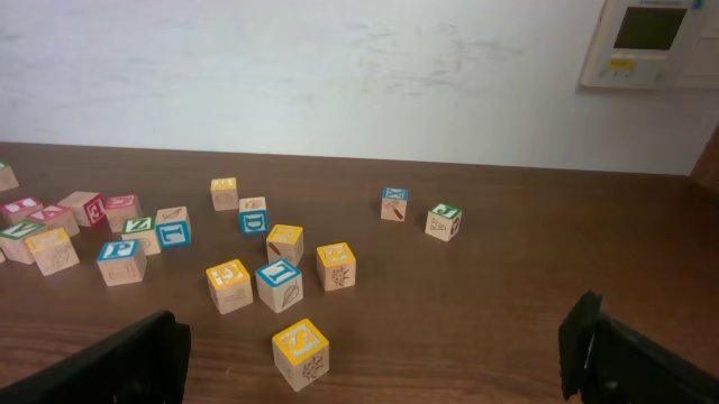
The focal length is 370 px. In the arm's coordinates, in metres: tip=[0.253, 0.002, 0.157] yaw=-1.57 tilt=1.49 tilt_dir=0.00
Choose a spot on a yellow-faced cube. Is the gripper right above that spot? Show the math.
Yellow-faced cube: at (300, 343)
Where the gripper would land: below the picture
Gap right in the picture: about -0.036 m
Gap up in the picture: about 0.109 m
Picture right, in the arm's axes = (cos(yaw), sin(yaw)) = (cos(-1.57), sin(-1.57)) = (0.001, -1.000)
Picture up, in the arm's axes = (-sin(yaw), cos(yaw)) = (1.000, 0.001)
Move = gap right * picture right + gap up * picture up = -0.036 * (0.001, -1.000) + 0.109 * (1.000, 0.001) = (0.109, 0.036) m
New position = tip + move = (0.253, 0.002) + (0.109, 0.036) = (0.362, 0.038) m
Length of the move = sqrt(0.109^2 + 0.036^2) = 0.115 m
Lined up (within 0.02 m)? 0.115 >= 0.02, so no
